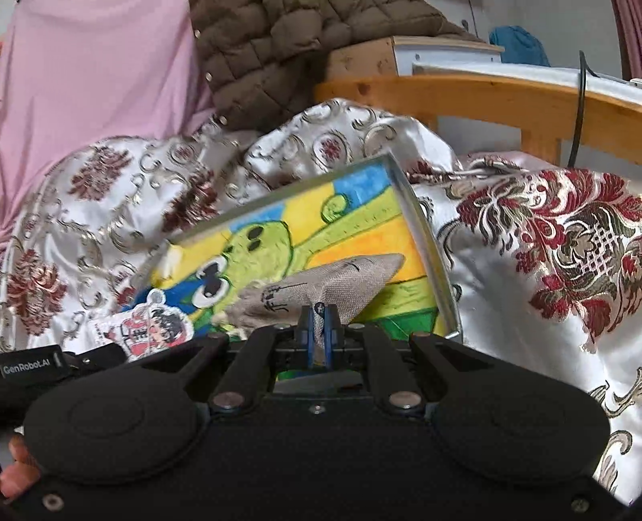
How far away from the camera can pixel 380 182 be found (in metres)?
0.279

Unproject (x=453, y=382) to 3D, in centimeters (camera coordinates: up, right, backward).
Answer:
(-3.1, 3.1, -6.0)

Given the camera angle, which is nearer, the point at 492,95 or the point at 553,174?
the point at 553,174

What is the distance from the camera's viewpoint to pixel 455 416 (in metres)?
0.049

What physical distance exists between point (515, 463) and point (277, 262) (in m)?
0.256

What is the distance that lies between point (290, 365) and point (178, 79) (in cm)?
118.7

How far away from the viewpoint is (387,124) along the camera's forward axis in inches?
13.66

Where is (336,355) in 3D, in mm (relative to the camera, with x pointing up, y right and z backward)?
(-34, 5, -93)

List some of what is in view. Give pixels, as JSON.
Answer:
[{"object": "cartoon paper tag", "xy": [153, 329]}, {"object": "painting", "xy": [313, 241]}, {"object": "bedspread", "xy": [502, 301]}, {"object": "brown quilted jacket", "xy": [273, 52]}]

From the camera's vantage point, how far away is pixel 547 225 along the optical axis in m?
0.144

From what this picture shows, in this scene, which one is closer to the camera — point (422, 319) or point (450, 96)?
point (422, 319)

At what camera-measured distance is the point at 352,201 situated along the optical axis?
0.283 metres

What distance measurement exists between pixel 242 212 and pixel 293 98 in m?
0.346

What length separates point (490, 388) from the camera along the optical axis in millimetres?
56

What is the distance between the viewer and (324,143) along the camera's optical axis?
39.2 cm

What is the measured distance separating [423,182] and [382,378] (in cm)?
22.3

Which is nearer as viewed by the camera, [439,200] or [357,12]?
[439,200]

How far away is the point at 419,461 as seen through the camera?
0.133 feet
